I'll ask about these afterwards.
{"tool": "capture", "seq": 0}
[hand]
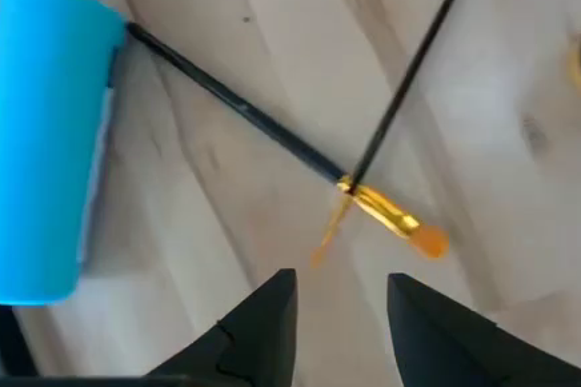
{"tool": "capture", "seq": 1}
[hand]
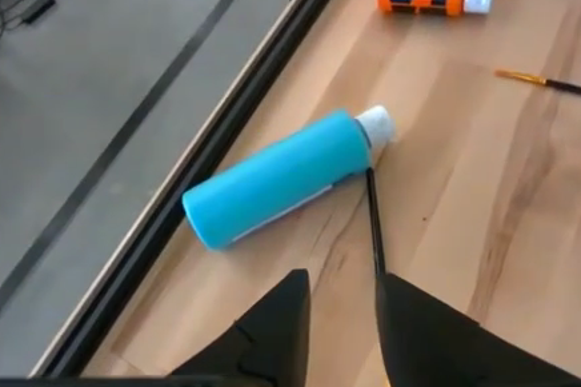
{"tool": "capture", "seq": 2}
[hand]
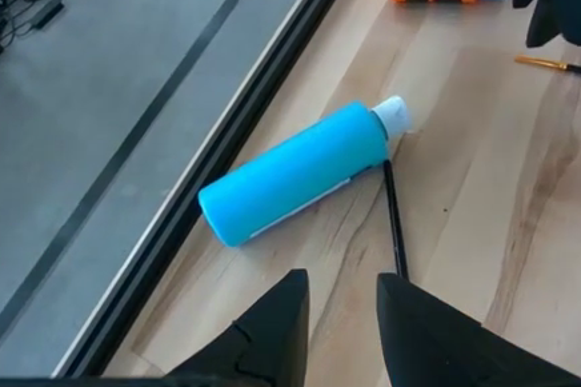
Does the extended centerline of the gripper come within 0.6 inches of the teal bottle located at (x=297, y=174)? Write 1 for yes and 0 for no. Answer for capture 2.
0
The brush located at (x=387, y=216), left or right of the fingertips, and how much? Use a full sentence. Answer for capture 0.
The sideways correction needed to align the end effector with the brush located at (x=387, y=216) is 1.0 inches right.
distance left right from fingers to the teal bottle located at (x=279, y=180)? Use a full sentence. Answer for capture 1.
Measured left/right from the fingertips, the teal bottle located at (x=279, y=180) sits 1.1 inches left.
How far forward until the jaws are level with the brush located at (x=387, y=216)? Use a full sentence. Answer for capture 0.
The forward distance from the fingertips along the gripper's axis to the brush located at (x=387, y=216) is 3.3 inches.
